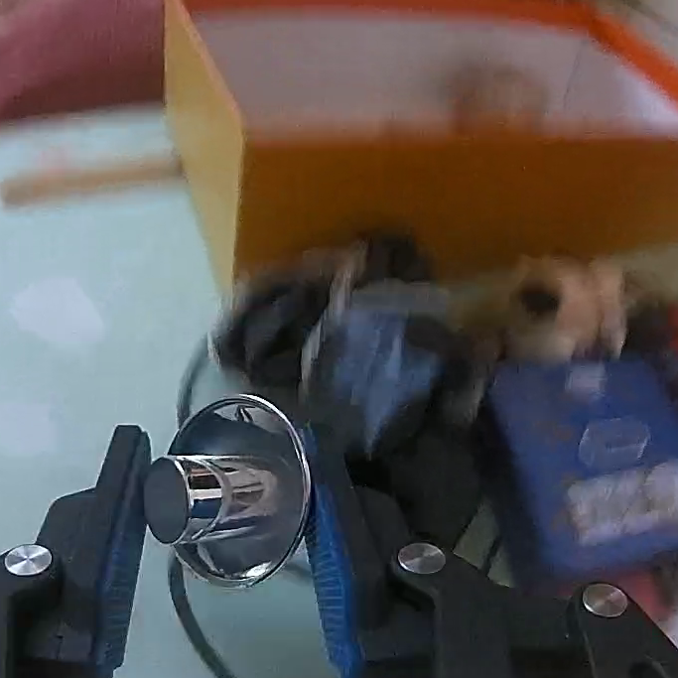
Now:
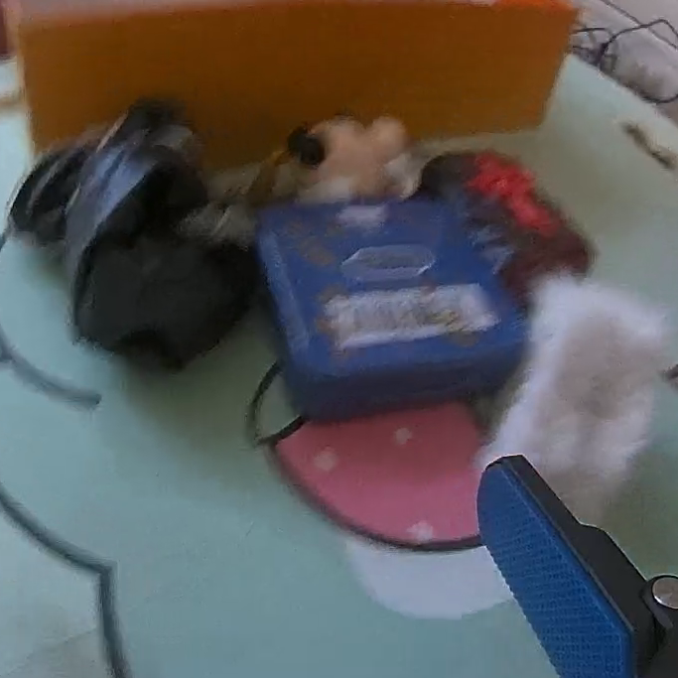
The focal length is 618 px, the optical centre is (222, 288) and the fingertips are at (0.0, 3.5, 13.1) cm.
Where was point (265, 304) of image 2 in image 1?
[508, 486]
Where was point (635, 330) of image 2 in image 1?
out of view
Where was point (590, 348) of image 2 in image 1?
out of view
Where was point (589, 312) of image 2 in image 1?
out of view
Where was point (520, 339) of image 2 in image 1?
out of view
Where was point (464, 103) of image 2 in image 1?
[641, 225]
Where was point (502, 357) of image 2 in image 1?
out of view
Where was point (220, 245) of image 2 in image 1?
[474, 426]
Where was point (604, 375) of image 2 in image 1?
out of view
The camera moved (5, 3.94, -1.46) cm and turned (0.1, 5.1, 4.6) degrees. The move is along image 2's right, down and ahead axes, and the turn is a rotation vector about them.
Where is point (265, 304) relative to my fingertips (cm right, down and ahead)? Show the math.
Same point in image 1: (508, 486)
Lens distortion: too large to triangulate
Estimated depth ≈ 16.8 cm
Right of the camera = (x - centre x) * depth / focal length = (265 - 222) * 16.8 / 618 = 1.2 cm
Down from the camera = (y - centre y) * depth / focal length = (304 - 288) * 16.8 / 618 = 0.4 cm
From the fingertips = (right, down, depth) - fingertips = (1.2, 0.4, 16.8) - (0.0, 3.5, 13.1) = (1.2, -3.1, 3.7) cm
Between the fingers? no
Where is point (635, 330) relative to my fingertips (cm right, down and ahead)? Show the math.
Same point in image 1: out of view, so can't triangulate
Estimated depth ≈ 11.5 cm
Right of the camera ≈ 9.2 cm
Down from the camera ≈ 0.9 cm
From the fingertips = (right, down, depth) - fingertips = (9.2, 0.9, 11.5) - (0.0, 3.5, 13.1) = (9.2, -2.6, -1.6) cm
Between the fingers? no
